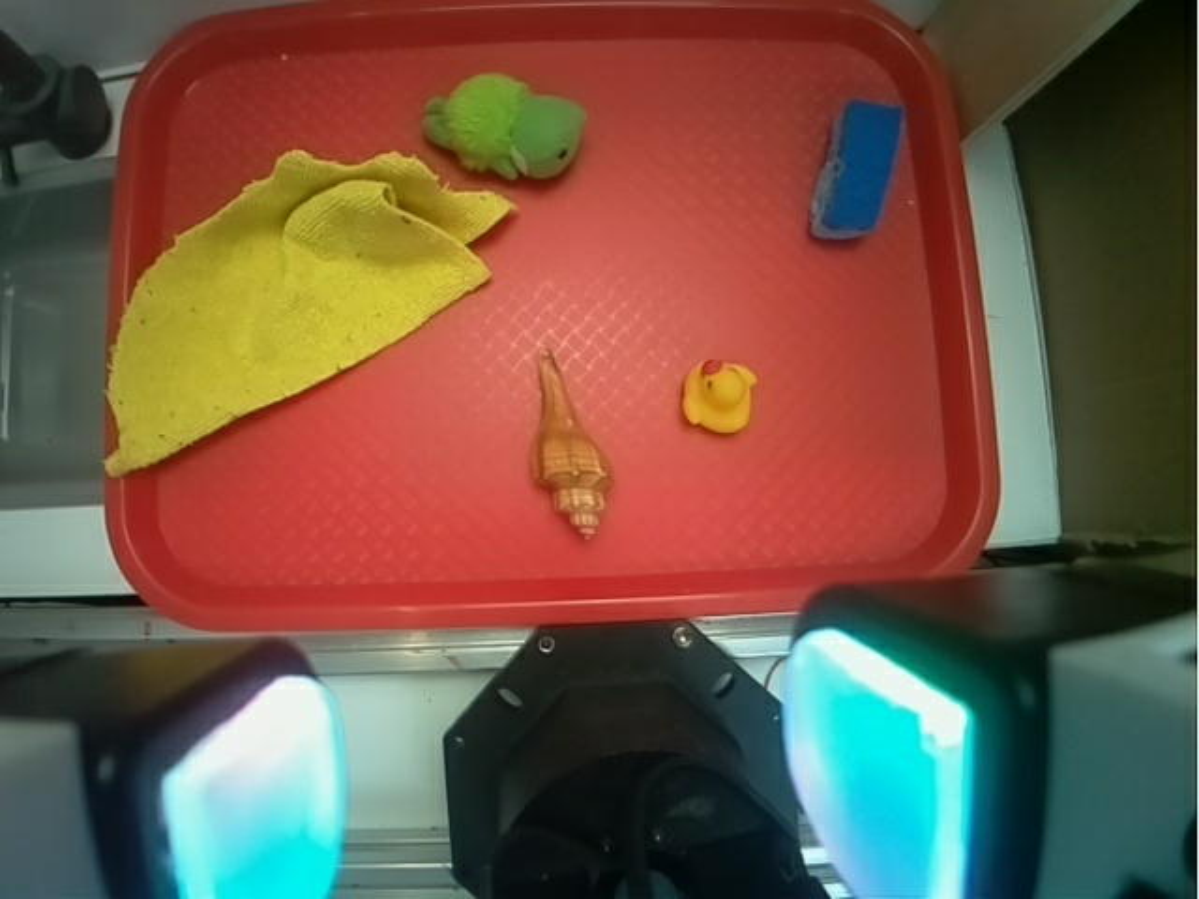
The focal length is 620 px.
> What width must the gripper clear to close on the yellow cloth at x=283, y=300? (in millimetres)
Something like 86 millimetres.
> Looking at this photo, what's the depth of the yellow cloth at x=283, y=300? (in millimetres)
It's roughly 279 millimetres from the lens.
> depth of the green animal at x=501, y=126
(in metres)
The camera is 0.269 metres from the green animal at x=501, y=126.
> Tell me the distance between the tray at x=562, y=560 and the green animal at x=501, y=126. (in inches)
Roughly 7.7 inches.
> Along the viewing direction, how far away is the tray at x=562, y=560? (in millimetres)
Approximately 282 millimetres.
